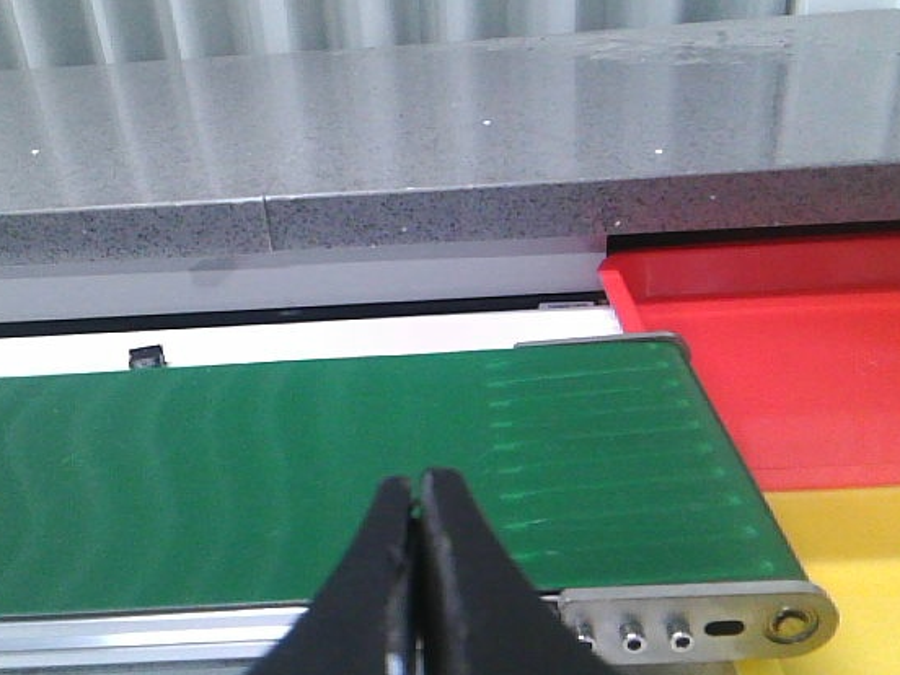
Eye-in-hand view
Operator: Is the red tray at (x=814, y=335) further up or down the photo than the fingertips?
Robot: up
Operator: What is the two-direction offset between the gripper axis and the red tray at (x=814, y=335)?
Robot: 23.9 centimeters right, then 11.3 centimeters down
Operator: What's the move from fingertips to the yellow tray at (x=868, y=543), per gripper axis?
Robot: 18.0 centimeters right, then 13.2 centimeters down, then 18.0 centimeters forward
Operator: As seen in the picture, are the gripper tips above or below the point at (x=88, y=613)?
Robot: above
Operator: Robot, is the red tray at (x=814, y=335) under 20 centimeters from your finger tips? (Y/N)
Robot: N
